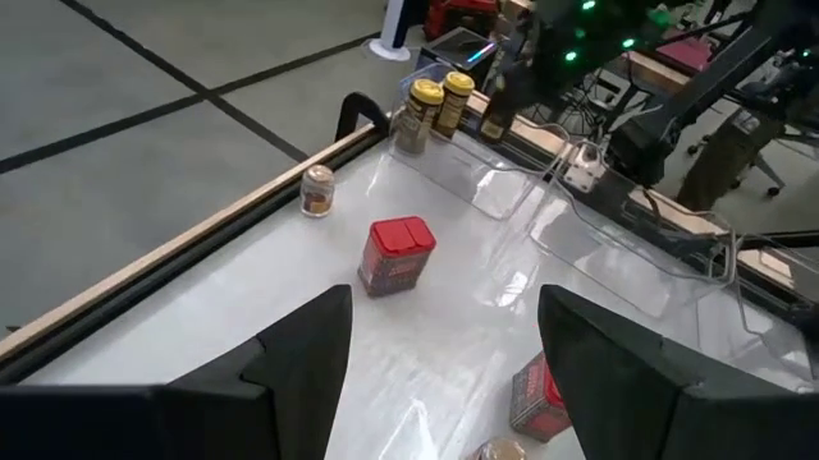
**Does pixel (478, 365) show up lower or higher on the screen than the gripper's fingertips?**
lower

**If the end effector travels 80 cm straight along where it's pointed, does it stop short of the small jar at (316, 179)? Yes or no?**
no

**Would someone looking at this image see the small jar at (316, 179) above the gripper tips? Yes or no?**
yes

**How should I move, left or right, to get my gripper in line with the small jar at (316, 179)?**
left

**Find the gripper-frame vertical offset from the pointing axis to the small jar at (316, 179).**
5.4 cm down

